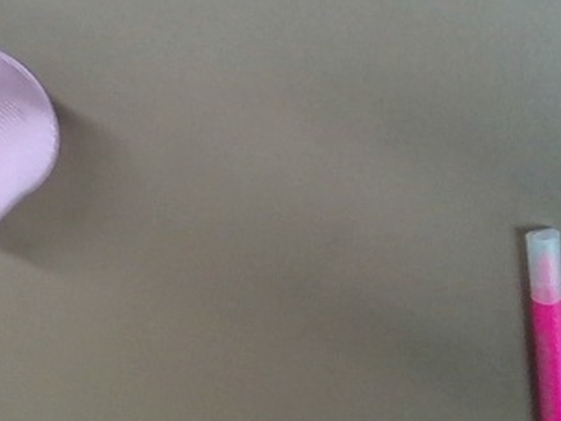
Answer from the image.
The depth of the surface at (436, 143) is 34.8 centimeters.
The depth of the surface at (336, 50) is 33.4 centimeters.
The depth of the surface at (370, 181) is 35.7 centimeters.
